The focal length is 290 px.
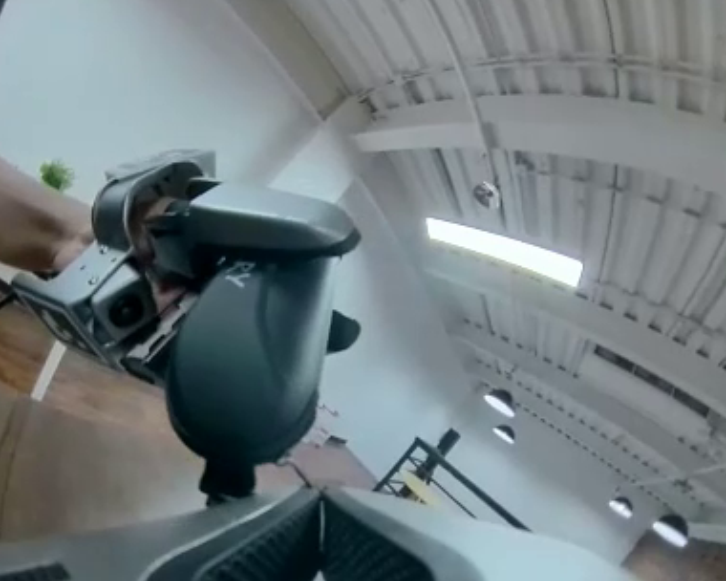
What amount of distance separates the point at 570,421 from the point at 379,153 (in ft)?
19.428

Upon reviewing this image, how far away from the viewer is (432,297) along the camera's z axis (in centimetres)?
438.6

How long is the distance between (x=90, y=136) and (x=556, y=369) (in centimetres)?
595.6

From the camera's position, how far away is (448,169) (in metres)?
2.557

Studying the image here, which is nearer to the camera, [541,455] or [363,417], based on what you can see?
[363,417]

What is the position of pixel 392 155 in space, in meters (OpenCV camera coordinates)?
(0.318, -1.370, 2.877)

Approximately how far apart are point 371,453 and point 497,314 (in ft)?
10.628

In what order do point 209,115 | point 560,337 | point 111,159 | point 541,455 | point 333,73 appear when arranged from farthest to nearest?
1. point 541,455
2. point 560,337
3. point 333,73
4. point 209,115
5. point 111,159

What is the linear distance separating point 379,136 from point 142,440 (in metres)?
2.392

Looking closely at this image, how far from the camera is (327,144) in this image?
2311 mm

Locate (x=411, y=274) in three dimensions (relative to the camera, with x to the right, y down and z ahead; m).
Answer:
(0.659, -0.224, 3.935)

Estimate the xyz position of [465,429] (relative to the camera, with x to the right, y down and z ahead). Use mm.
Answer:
(2380, 3035, 5919)

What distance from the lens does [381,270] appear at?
3.562 meters

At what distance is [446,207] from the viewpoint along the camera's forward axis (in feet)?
9.984

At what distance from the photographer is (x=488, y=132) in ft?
5.201

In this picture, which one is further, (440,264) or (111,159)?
(440,264)

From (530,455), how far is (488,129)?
622.8 cm

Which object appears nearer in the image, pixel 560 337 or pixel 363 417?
pixel 560 337

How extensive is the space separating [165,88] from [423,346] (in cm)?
456.7

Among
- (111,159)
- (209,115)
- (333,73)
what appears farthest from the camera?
(333,73)

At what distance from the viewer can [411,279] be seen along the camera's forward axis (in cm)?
397.5

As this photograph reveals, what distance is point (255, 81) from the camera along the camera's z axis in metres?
2.012

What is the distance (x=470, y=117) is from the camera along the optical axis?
5.371 feet
